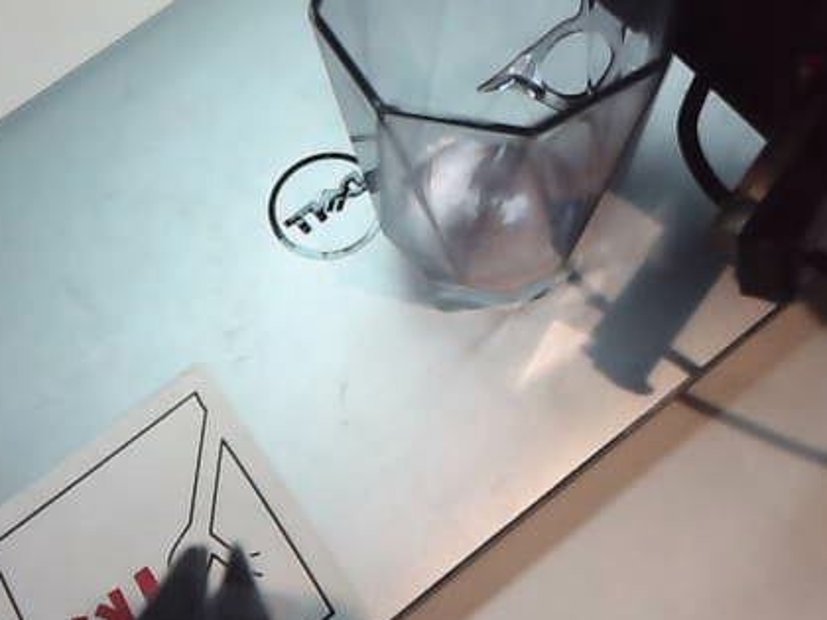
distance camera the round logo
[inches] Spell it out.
Twelve inches.
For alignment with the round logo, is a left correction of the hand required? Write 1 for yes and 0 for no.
0
